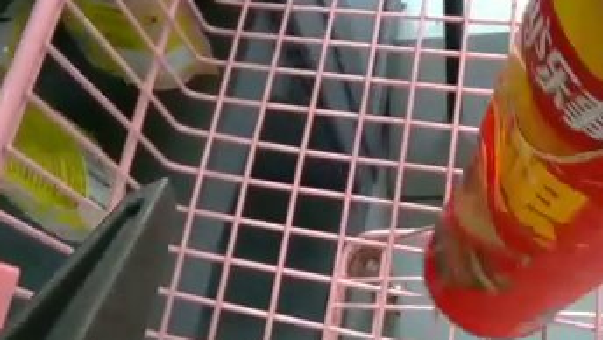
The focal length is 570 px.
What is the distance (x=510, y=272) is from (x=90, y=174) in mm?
301

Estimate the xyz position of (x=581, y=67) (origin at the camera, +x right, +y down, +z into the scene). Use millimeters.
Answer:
(50, -18, 99)

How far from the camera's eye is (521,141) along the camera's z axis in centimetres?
13.1

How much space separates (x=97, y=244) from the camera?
99 mm

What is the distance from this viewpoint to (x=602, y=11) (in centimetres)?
8.8

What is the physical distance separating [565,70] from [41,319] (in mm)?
97

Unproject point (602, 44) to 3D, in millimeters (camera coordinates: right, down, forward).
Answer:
(49, -20, 92)

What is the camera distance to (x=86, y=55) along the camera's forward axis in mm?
474

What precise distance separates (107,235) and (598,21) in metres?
0.089

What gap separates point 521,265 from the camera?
0.167m

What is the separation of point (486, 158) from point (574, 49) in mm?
63

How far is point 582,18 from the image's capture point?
93mm

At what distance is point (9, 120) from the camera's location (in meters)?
0.199

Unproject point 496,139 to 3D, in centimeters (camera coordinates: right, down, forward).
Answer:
(5.1, -0.8, 14.6)

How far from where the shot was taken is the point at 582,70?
0.325 ft

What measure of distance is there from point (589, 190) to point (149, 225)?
0.093 metres

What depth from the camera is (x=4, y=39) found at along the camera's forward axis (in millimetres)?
495
